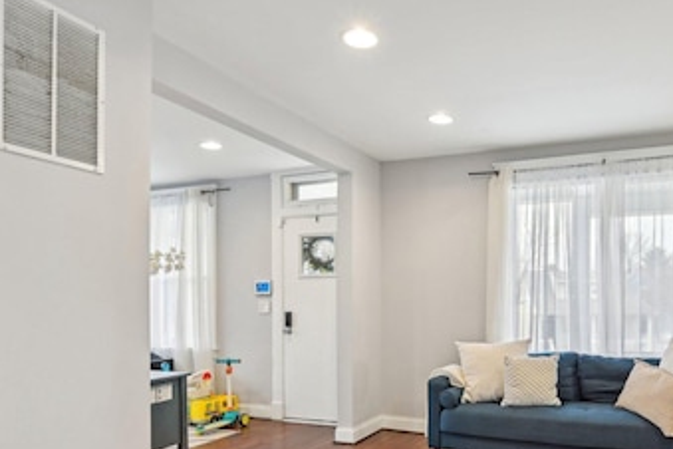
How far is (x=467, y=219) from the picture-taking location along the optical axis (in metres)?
5.07

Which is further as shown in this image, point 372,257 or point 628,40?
point 372,257

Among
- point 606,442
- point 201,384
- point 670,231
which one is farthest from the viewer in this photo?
point 201,384

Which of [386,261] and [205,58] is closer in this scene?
[205,58]

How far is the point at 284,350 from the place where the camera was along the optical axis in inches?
235

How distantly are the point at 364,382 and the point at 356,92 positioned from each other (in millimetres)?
2573

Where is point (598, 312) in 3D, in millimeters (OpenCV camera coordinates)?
(2142, 720, 4367)

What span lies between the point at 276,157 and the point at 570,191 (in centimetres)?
271

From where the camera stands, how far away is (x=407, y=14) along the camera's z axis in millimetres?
2743

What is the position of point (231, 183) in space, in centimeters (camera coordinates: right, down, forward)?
(-113, -43, 652)

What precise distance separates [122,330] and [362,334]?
280 centimetres

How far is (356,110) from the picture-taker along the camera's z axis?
4.08 m

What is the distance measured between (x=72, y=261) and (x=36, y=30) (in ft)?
2.78

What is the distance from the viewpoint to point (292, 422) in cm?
577

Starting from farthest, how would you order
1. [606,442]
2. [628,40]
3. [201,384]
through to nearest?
[201,384]
[606,442]
[628,40]

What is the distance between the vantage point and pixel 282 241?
6.08 meters

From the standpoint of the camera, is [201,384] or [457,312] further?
[201,384]

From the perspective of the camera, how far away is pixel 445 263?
5.13 m

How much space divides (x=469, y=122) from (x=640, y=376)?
2200mm

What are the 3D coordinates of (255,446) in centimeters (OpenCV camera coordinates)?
(-68, 191, 481)

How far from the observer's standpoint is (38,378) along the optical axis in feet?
7.04

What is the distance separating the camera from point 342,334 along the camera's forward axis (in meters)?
4.91

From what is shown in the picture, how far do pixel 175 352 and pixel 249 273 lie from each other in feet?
4.20
